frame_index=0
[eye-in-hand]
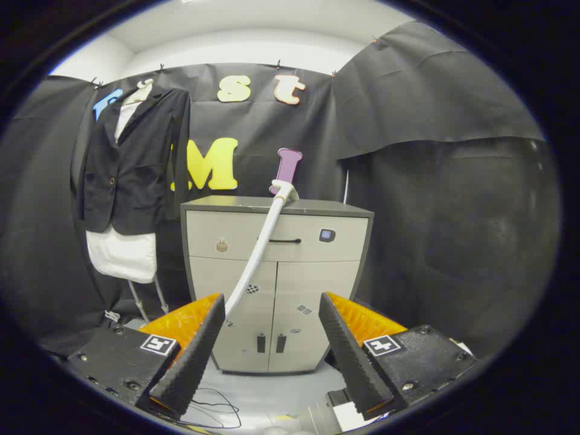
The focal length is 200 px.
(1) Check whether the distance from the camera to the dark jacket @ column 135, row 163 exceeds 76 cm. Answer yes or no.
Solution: No
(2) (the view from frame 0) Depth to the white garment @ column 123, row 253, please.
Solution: 42.1 cm
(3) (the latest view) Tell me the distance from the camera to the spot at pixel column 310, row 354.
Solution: 62.1 cm
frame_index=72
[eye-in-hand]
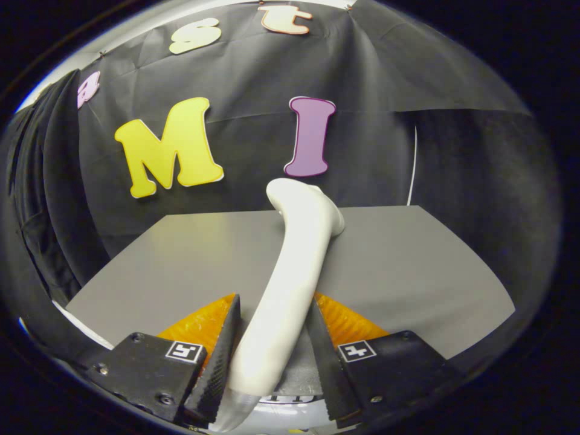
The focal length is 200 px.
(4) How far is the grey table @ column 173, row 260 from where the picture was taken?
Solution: 19.8 cm
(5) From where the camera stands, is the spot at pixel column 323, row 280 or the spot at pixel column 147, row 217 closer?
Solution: The spot at pixel column 323, row 280
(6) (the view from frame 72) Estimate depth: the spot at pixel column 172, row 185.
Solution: 53.0 cm
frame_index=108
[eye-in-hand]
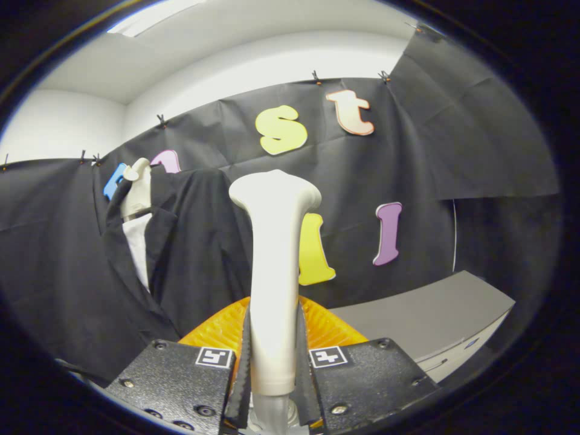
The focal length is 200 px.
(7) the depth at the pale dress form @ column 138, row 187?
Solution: 32.6 cm
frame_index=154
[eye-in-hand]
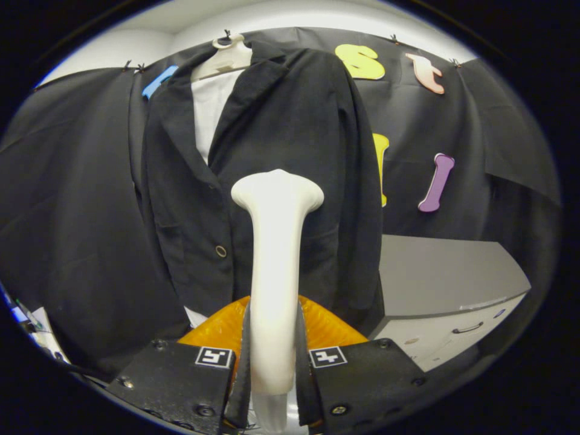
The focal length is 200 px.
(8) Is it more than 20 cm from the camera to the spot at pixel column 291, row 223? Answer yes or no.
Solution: No
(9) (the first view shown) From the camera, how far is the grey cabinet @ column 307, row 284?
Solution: 53.5 cm
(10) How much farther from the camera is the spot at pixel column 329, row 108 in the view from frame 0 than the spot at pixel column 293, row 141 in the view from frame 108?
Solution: 25.9 cm
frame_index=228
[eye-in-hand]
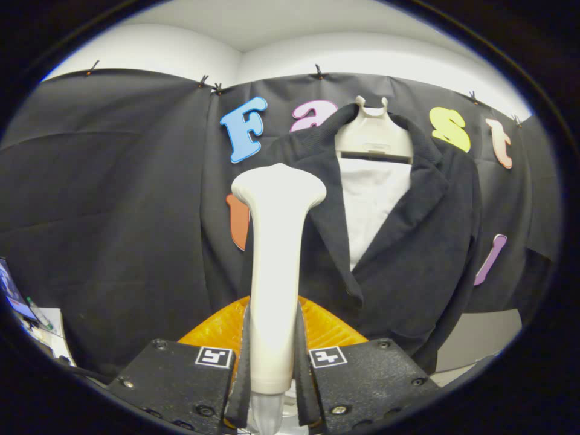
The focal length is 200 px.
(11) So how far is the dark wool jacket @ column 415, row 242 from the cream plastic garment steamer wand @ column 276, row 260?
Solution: 21.5 cm
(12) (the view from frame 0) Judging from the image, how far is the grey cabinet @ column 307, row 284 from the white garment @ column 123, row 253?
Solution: 58.2 cm
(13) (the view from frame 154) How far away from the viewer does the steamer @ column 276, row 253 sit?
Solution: 12.6 cm
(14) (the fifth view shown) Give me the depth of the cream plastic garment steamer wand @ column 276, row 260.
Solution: 12.4 cm
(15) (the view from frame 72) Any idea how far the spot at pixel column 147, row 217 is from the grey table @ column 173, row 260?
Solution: 52.8 cm
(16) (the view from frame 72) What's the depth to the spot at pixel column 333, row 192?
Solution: 59.9 cm
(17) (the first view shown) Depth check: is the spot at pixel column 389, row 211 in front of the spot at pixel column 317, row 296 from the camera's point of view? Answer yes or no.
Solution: No
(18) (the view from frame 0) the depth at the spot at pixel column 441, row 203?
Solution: 46.3 cm
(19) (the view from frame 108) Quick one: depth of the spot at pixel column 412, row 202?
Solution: 68.3 cm
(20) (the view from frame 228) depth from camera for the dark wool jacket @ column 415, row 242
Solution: 23.0 cm
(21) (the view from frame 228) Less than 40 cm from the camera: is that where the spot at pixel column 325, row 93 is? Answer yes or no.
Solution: No
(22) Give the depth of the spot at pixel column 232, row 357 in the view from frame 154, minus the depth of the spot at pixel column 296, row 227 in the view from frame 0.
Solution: -43.6 cm
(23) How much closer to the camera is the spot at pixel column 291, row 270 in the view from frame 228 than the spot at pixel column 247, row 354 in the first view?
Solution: 45.8 cm
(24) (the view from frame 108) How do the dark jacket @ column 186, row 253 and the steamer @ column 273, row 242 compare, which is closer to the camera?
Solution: The steamer
